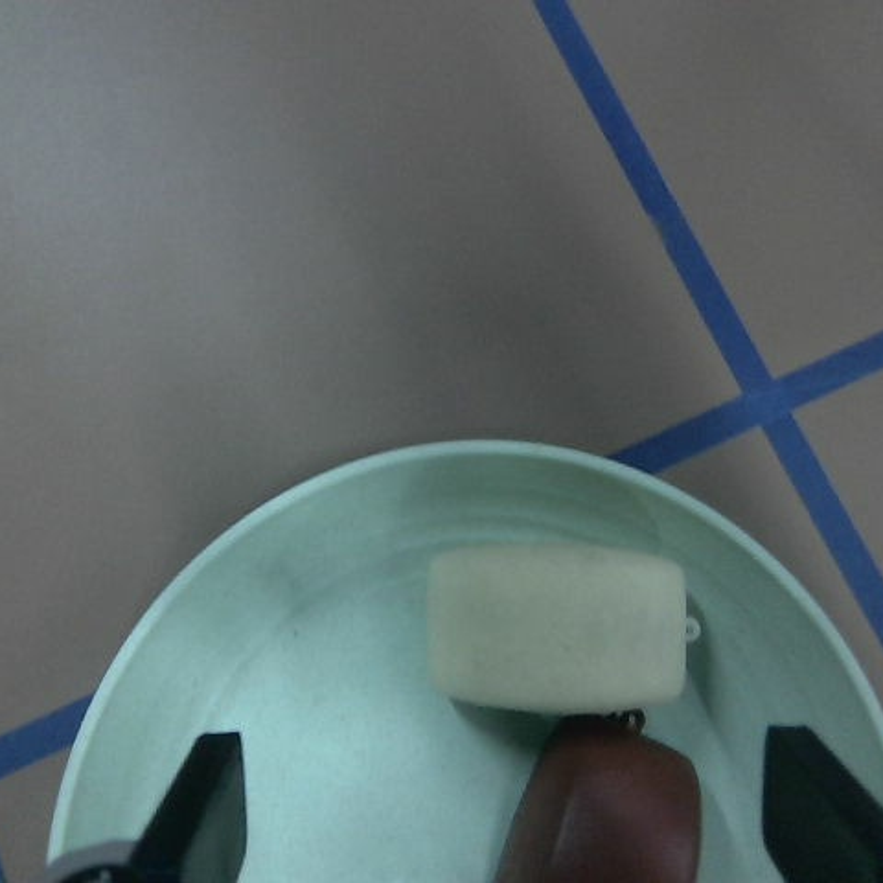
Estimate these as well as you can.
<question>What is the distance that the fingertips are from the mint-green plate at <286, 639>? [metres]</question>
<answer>0.078 metres</answer>
